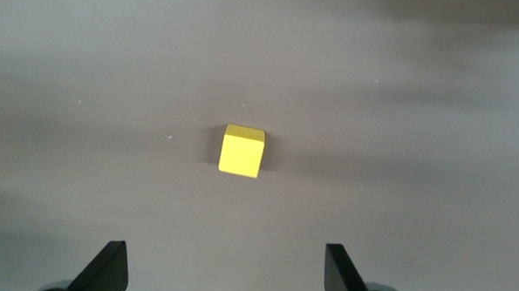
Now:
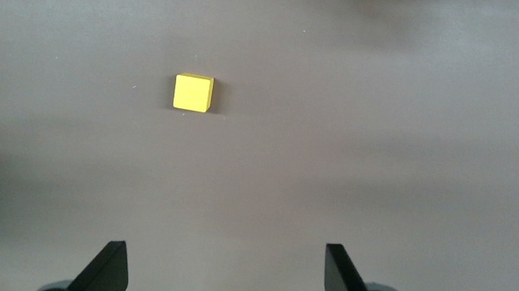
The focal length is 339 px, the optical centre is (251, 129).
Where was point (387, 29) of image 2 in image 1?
[476, 82]
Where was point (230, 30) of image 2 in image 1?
[287, 76]
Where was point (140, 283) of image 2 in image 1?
out of view
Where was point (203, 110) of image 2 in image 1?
[253, 175]
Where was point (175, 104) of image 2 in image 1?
[221, 168]
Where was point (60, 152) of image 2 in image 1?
[83, 204]
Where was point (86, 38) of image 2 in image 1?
[114, 80]
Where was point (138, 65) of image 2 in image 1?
[175, 113]
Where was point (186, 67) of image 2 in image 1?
[232, 117]
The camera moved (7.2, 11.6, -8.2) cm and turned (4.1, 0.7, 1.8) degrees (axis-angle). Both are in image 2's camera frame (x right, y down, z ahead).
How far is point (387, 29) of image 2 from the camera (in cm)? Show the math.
In image 1: (476, 82)
Lens distortion: small
With the camera's turn undone = (476, 82) rotated by (-4.1, -0.7, -1.8) degrees = (467, 100)
Disparity in x = 467 − 387 = 80 px
Pixels from centre = 467 − 251 = 216 px
Depth = (focal length × move right − pixels from centre × move ahead) ÷ disparity = (339 × 7.2 − 216 × (-8.2)) ÷ 80 = (2440.8 − (-1771.2)) ÷ 80 = 4212 ÷ 80 = 52.6 cm
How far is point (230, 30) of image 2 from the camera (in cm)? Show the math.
In image 1: (287, 76)
Lens distortion: small
With the camera's turn undone = (287, 76) rotated by (-4.1, -0.7, -1.8) degrees = (281, 100)
Disparity in y = 100 − 30 = 70 px
Pixels from centre = 100 − 129 = -29 px
Depth = (focal length × move down − pixels from centre × move ahead) ÷ disparity = (339 × 11.6 − (-29) × (-8.2)) ÷ 70 = (3932.4 − 237.8) ÷ 70 = 3694.6 ÷ 70 = 52.8 cm
